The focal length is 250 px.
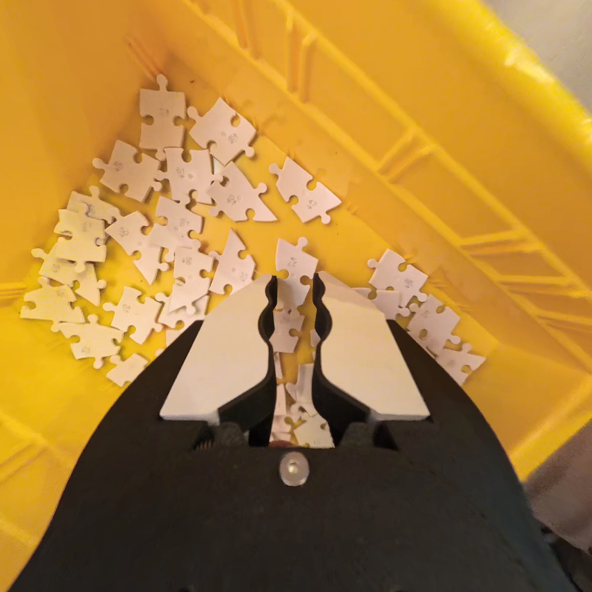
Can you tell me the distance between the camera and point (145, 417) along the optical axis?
0.062 metres

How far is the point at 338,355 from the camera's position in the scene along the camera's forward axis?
79mm

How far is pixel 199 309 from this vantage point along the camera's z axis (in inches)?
6.17

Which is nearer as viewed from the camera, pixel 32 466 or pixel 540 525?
pixel 32 466

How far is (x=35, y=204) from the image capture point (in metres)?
0.133

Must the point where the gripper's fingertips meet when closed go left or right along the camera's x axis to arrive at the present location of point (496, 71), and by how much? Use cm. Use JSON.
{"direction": "right", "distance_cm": 4.1}

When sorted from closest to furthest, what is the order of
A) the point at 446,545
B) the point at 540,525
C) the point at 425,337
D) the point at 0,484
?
the point at 446,545 < the point at 0,484 < the point at 425,337 < the point at 540,525

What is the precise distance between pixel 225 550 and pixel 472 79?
10.2 centimetres

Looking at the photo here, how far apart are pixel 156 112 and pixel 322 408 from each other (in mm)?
174

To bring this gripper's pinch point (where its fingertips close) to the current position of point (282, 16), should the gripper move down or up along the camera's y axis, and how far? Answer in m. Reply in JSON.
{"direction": "up", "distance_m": 0.070}

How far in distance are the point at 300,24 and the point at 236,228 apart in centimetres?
9.7

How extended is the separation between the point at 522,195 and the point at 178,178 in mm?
157

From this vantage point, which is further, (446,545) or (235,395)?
(235,395)

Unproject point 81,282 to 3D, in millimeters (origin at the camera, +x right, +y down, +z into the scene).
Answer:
(-133, -8, 154)

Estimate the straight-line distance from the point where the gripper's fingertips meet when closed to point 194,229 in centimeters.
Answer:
6.9

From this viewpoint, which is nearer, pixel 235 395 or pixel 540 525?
pixel 235 395

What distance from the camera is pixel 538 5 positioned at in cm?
13.4

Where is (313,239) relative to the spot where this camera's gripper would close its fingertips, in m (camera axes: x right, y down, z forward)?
(0.010, -0.024, 0.009)

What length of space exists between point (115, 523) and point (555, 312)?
0.149 metres

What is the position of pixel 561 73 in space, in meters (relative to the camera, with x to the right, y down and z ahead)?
(0.149, -0.125, 0.140)

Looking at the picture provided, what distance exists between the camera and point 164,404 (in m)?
0.065

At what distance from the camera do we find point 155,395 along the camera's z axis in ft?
0.219

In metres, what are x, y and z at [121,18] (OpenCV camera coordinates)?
(-0.077, -0.122, 0.109)

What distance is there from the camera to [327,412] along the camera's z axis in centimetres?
7.2

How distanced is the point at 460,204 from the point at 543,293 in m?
0.048

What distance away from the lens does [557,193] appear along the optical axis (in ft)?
0.205

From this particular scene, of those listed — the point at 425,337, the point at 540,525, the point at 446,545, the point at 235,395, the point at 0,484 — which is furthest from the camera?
the point at 540,525
